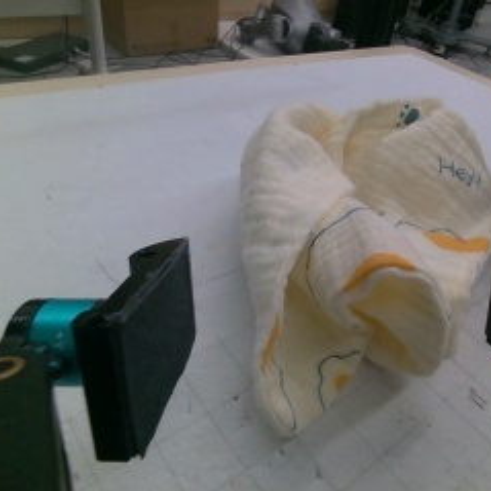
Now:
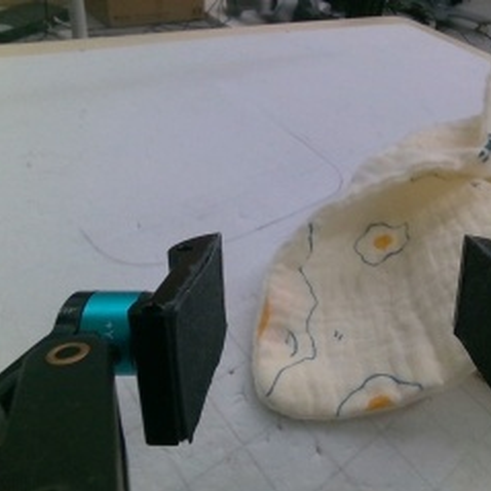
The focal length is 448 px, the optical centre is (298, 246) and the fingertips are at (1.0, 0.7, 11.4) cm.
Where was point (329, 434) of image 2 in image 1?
[329, 458]
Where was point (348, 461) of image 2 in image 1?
[347, 486]
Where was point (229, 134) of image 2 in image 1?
[237, 166]
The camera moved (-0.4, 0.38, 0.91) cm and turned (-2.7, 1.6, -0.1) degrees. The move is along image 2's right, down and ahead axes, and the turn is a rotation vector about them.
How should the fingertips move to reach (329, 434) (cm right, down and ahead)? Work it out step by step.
Same point in image 1: (329, 458)
Lens distortion: small
Corrected for the turn = (329, 458) rotated by (2.7, -1.6, 0.1) degrees = (316, 432)
Shift in x = 316 - 329 = -13 px
Pixels from centre = 316 - 298 = 18 px
Depth = (focal length × move right - pixels from centre × move ahead) / shift = (448 × (-0.4) - 18 × 0.91) / (-13) = (-179.2 - 16.38) / (-13) = -195.58 / (-13) = 15.0 cm
Right of the camera = (x - centre x) × depth / focal length = (329 - 298) × 15.0 / 448 = 1.0 cm
Down from the camera = (y - centre y) × depth / focal length = (434 - 246) × 15.0 / 448 = 6.3 cm
Offset = (right, down, depth) - fingertips = (1.0, 6.3, 15.0) - (1.0, 0.7, 11.4) = (0.0, 5.6, 3.6) cm
Between the fingers? no
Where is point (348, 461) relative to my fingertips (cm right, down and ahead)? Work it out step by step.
Same point in image 1: (347, 486)
Lens distortion: small
Corrected for the turn = (347, 486) rotated by (2.7, -1.6, 0.1) degrees = (333, 459)
Shift in x = 333 - 348 = -15 px
Pixels from centre = 333 - 298 = 35 px
Depth = (focal length × move right - pixels from centre × move ahead) / shift = (448 × (-0.4) - 35 × 0.91) / (-15) = (-179.2 - 31.85) / (-15) = -211.05 / (-15) = 14.1 cm
Right of the camera = (x - centre x) × depth / focal length = (348 - 298) × 14.1 / 448 = 1.6 cm
Down from the camera = (y - centre y) × depth / focal length = (461 - 246) × 14.1 / 448 = 6.8 cm
Offset = (right, down, depth) - fingertips = (1.6, 6.8, 14.1) - (1.0, 0.7, 11.4) = (0.6, 6.1, 2.7) cm
Between the fingers? no
